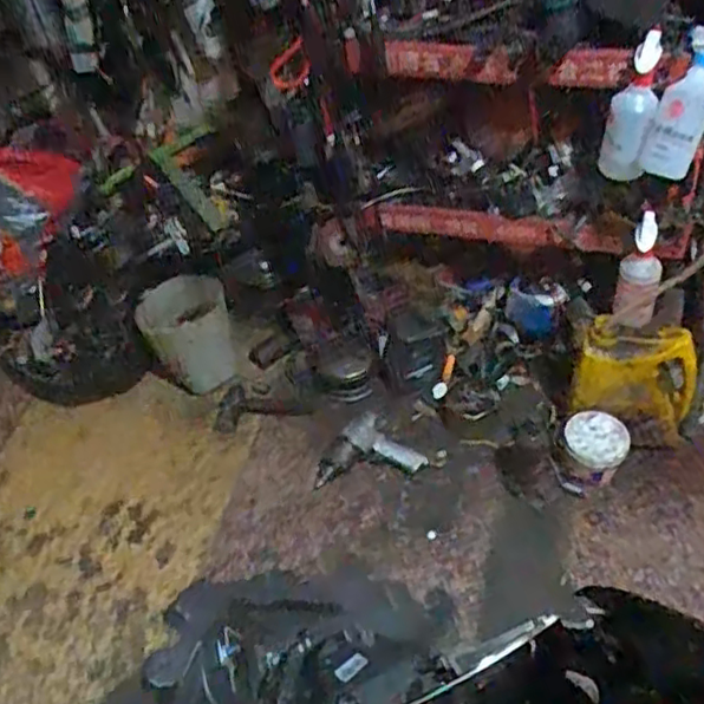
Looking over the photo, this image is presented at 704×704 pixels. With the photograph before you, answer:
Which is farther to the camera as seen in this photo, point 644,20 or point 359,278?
point 359,278

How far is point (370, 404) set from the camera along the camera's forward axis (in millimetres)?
1753

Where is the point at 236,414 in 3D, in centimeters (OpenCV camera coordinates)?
(-25.8, 13.9, 170.4)

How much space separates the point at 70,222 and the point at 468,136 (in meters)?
0.91

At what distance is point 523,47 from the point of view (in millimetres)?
1308

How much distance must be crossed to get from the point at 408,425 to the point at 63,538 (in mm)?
742

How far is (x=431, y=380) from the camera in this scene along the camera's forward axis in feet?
5.66

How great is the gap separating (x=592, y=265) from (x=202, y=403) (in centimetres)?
91.0

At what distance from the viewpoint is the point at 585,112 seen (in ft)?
4.53

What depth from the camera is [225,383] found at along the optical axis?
1.77 m

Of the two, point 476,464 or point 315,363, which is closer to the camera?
point 476,464

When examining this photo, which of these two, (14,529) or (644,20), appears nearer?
(644,20)

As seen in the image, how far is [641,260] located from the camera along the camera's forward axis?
141.9 centimetres

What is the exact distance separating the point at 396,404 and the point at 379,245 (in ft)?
1.22

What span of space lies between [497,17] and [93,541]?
1234 millimetres

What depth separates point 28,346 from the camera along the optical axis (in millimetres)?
1753

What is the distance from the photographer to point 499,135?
4.841 feet

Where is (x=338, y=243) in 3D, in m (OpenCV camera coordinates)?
(-0.029, -0.232, 1.623)

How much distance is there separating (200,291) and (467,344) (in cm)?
60.9

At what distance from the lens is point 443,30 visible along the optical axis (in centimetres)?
129.9

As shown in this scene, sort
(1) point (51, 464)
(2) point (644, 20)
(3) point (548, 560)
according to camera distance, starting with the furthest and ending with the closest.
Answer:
(1) point (51, 464)
(3) point (548, 560)
(2) point (644, 20)

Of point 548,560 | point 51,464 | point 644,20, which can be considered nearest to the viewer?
point 644,20

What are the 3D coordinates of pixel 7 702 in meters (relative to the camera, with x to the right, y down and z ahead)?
(-0.589, 0.599, 1.313)
